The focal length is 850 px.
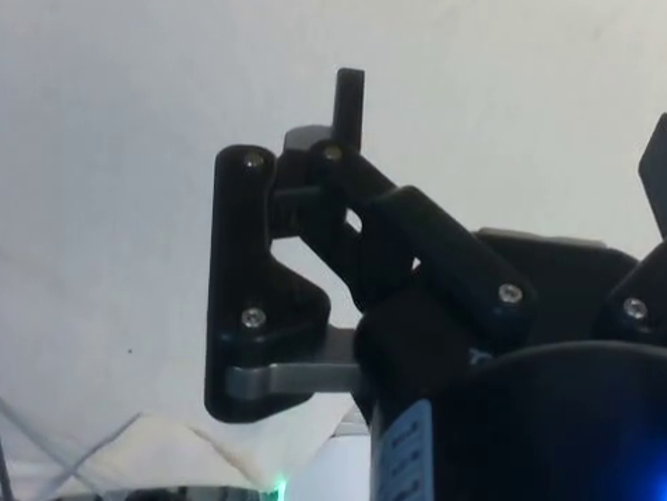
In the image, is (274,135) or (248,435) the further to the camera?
(248,435)

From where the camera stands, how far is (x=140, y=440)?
0.80 metres

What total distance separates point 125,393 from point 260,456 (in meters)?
0.14

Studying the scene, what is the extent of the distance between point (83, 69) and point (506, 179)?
300 mm

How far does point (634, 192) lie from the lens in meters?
0.61

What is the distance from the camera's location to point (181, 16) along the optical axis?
54.3cm

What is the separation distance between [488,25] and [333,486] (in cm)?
49.0

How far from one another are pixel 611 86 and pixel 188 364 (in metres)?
0.41

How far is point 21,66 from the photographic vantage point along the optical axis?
1.873 feet

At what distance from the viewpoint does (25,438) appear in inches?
31.52

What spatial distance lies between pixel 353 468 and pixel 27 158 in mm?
415

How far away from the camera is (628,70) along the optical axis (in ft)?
1.81

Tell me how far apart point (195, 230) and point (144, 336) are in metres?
0.12

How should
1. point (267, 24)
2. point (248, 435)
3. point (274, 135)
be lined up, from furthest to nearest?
point (248, 435)
point (274, 135)
point (267, 24)

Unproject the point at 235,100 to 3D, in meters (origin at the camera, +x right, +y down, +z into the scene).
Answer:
(-0.066, -0.102, 0.579)

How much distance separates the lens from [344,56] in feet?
1.82

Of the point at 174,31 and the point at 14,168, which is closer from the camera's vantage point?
the point at 174,31

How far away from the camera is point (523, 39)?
54.2 centimetres

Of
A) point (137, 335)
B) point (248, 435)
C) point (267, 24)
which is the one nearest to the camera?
point (267, 24)

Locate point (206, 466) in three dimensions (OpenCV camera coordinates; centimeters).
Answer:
(-12.0, 20.4, 82.0)

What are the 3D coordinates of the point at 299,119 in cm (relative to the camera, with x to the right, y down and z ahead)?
(-2.3, -9.0, 58.5)

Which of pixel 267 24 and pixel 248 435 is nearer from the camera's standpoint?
pixel 267 24

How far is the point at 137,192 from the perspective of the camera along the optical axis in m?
0.63
